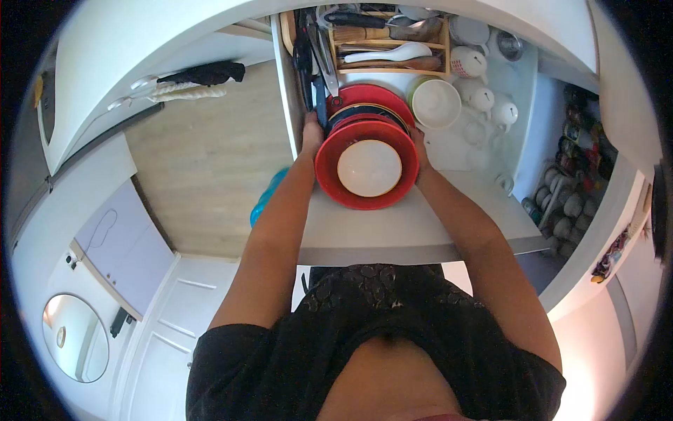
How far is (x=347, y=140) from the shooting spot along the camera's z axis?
36.9 centimetres

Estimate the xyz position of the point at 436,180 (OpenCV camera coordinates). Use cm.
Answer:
(18.4, -6.2, 37.4)

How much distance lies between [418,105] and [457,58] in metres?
0.181

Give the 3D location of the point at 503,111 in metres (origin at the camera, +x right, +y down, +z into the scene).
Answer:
(0.387, -0.240, 0.351)

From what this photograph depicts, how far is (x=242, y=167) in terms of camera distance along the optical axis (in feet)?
3.756

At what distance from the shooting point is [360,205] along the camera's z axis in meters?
0.430

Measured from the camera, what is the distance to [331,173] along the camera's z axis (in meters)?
0.406

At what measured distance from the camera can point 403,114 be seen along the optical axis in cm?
41.9

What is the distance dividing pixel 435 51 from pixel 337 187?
1.234 ft

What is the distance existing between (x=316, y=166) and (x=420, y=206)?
21.9 centimetres

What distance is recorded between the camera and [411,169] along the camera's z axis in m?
0.387

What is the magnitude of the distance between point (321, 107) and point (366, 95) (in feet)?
0.321

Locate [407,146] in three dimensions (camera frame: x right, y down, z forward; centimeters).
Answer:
(12.3, -11.9, 35.7)

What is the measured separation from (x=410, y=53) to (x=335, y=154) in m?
0.279

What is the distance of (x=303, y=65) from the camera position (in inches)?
13.78

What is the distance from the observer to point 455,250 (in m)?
0.328

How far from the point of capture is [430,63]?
13.88 inches
